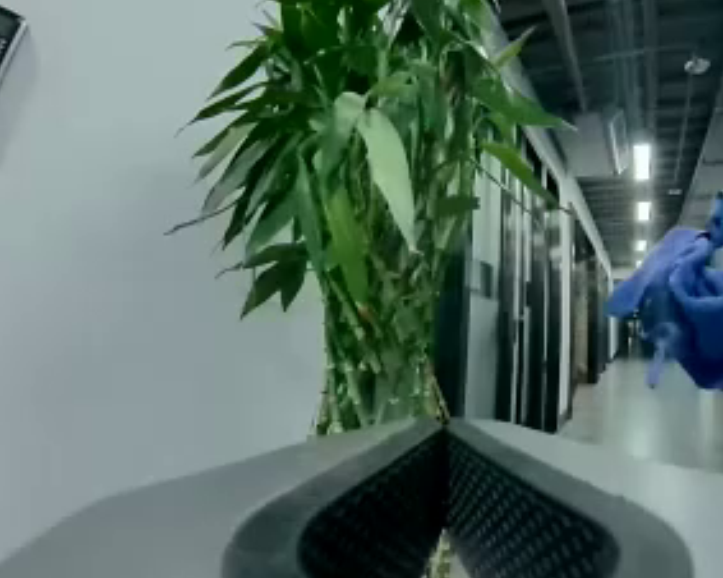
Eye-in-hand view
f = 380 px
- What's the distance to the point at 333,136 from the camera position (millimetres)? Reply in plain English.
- The point at 333,136 lies at roughly 392 mm from the camera.
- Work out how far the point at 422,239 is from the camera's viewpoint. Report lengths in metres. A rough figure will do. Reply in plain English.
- Relative to the camera, the point at 422,239 sits at a depth of 0.57 m.
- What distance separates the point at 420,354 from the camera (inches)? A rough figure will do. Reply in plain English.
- The camera sees the point at 420,354 at a depth of 25 in.
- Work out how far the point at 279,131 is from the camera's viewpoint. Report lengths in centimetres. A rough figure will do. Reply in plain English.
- From where the picture was taken, the point at 279,131 is about 52 cm away.
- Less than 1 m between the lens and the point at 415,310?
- Yes
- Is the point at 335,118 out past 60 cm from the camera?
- No
